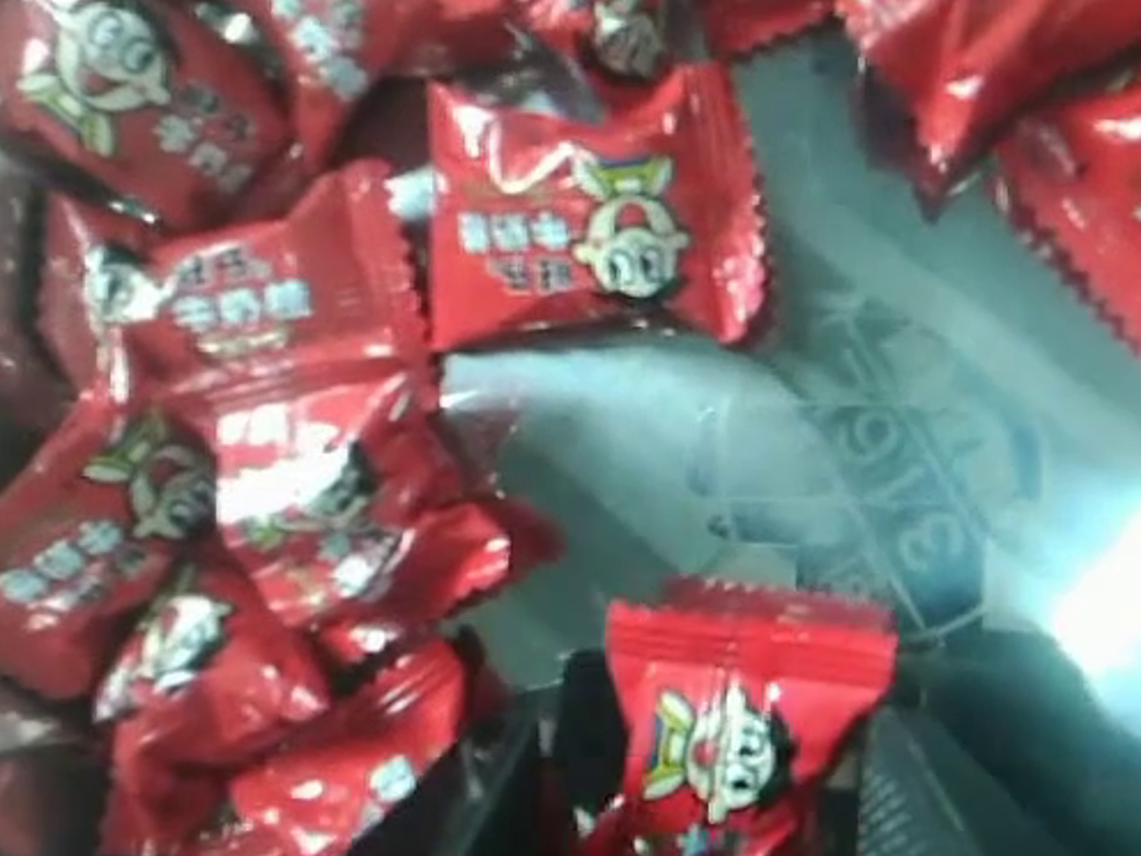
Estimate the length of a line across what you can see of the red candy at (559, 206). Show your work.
Real size ≈ 3.6 cm
Edge pixels: (435, 210), (755, 202)
Size in pixels = sqrt((755 - 435)^2 + (210 - 202)^2) = 320 px
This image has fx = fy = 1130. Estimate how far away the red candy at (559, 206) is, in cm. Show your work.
Distance = focal length * real size / size in pixels = 1130 * 3.6 / 320 = 12.7 cm
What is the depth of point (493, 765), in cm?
10.0
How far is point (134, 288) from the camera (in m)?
0.127
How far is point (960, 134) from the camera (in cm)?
11.3
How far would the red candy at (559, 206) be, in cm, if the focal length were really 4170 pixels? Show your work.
Distance = focal length * real size / size in pixels = 4170 * 3.6 / 320 = 46.9 cm
